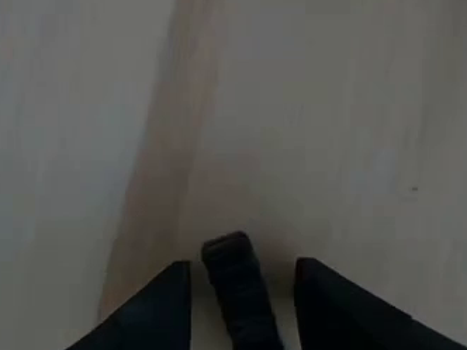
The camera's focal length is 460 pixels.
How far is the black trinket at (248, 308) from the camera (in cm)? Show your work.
Actual size ≈ 1.1 cm
Opposite edges: (222, 317), (270, 302)
Size in pixels = √((270 − 222)² + (317 − 302)²) = 50 px
Depth = focal length × actual size ÷ size in pixels = 460 × 1.1 ÷ 50 = 10.1 cm
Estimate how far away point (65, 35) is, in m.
0.102
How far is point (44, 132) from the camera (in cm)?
10.3
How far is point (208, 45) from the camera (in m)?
0.103
